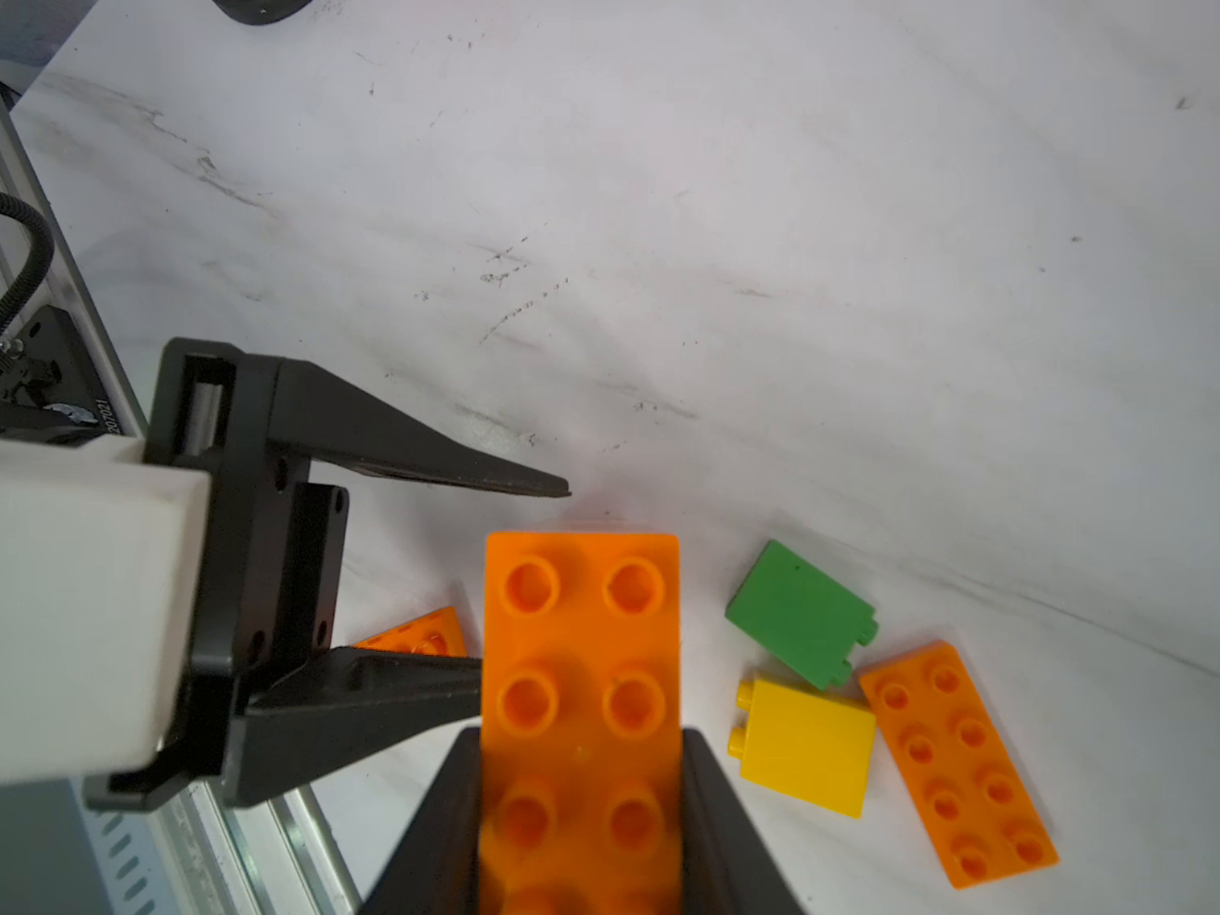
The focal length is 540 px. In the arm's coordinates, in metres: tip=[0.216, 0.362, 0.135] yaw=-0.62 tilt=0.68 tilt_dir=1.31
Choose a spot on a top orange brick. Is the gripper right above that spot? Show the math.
Top orange brick: pixel (582, 635)
Going straight down, the gripper lands at: (581, 771)
Offset right in the image ≈ 0.004 m
Offset up in the image ≈ 0.024 m
Image right, in the arm's axes = (cos(yaw), sin(yaw)) = (cos(-0.62), sin(-0.62)) = (0.814, -0.581)
Image up, in the arm's axes = (-sin(yaw), cos(yaw)) = (0.581, 0.814)
Move = offset right × image right + offset up × image up = 0.004 × (0.814, -0.581) + 0.024 × (0.581, 0.814) = (0.017, 0.017) m
Goal = tip + move = (0.216, 0.362) + (0.017, 0.017) = (0.233, 0.379) m
Distance to move = √(0.017² + 0.017²) = 0.024 m
Lined up (within 0.02 m)? 0.024 ≥ 0.02, so no
